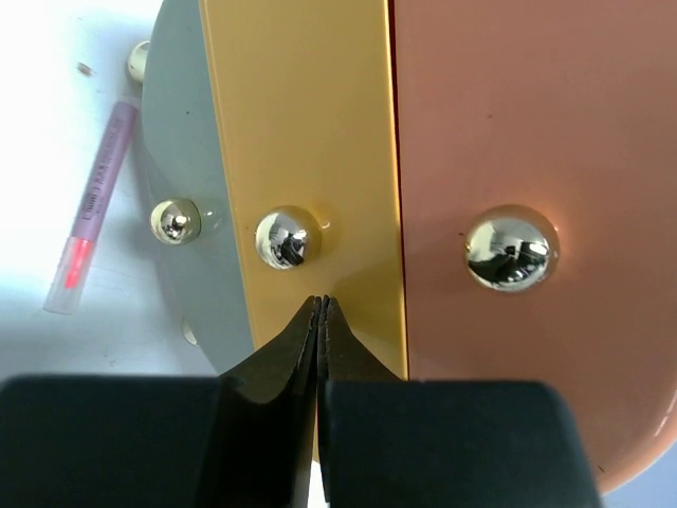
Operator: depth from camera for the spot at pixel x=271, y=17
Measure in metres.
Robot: 0.126
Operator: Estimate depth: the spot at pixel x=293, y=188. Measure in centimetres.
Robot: 14.2
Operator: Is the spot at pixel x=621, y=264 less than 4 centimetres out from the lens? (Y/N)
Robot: N.
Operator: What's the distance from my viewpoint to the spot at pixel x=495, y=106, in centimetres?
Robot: 10.1
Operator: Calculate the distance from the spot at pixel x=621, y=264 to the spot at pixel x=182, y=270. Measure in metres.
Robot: 0.188
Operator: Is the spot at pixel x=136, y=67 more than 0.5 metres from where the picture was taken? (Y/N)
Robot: N.
